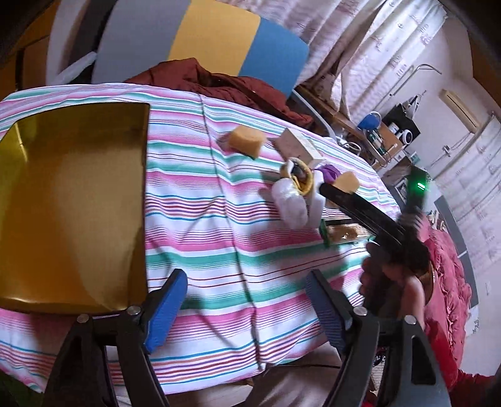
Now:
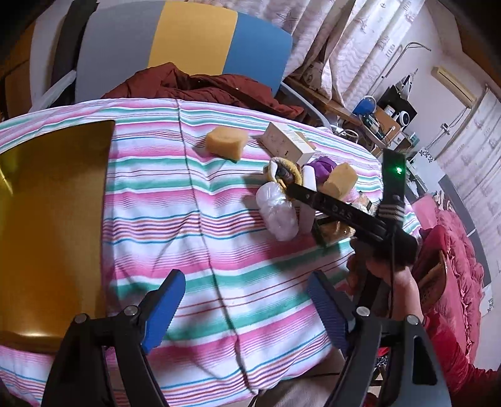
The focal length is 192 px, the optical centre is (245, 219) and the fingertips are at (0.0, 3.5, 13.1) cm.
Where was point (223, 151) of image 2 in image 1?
[244, 148]
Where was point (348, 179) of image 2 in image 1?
[352, 187]
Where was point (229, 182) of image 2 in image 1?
[249, 175]
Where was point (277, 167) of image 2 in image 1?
[293, 165]
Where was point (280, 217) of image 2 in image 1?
[293, 210]
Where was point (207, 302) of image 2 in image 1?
[229, 276]
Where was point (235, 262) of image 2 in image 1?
[253, 245]
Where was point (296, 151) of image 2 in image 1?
[308, 156]
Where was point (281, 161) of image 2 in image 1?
[297, 161]
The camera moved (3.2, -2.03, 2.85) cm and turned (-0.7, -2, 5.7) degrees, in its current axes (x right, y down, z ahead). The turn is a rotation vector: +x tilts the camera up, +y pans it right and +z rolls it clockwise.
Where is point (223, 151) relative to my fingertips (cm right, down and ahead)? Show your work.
Same point in image 1: (244, 148)
Lens distortion: small
Corrected for the turn = (244, 148) rotated by (0.7, 2, -5.7) degrees = (244, 145)
Shift in x = 244 - 223 = 21 px
Pixels from centre = 244 - 245 = -1 px
Depth = (focal length · move right - pixels from centre · move ahead) / shift = (192 · 3.2 - (-1) · 2.85) / 21 = (614.4 - (-2.85)) / 21 = 617.25 / 21 = 29.4 cm
Right of the camera ≈ -3.6 cm
Down from the camera ≈ -10.8 cm
Offset = (right, down, depth) - fingertips = (-3.6, -10.8, 29.4) - (0.0, 3.5, 13.1) = (-3.6, -14.3, 16.3) cm
Between the fingers? no
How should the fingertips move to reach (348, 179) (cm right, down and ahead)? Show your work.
Same point in image 1: (352, 187)
Lens distortion: too large to triangulate
Estimated depth ≈ 29.0 cm
Right of the camera ≈ 17.6 cm
Down from the camera ≈ -6.8 cm
Offset = (right, down, depth) - fingertips = (17.6, -6.8, 29.0) - (0.0, 3.5, 13.1) = (17.6, -10.3, 15.9) cm
Between the fingers? no
